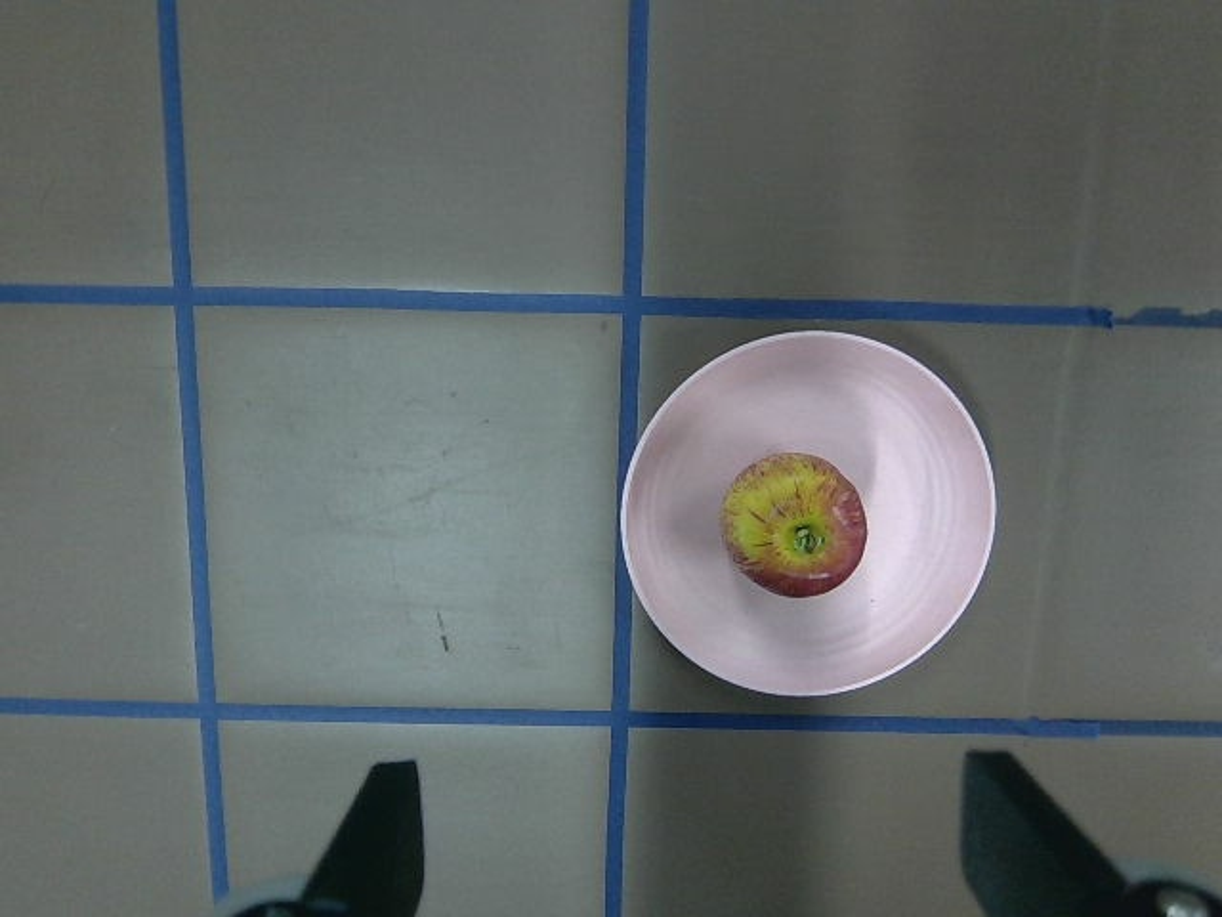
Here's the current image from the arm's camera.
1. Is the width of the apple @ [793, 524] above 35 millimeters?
yep
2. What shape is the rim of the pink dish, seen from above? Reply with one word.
Round
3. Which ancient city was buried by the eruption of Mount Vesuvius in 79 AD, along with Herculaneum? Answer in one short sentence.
Pompeii was buried by that eruption.
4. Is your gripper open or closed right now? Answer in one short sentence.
My gripper is open, with its two fingers spread well apart.
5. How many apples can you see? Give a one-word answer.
One
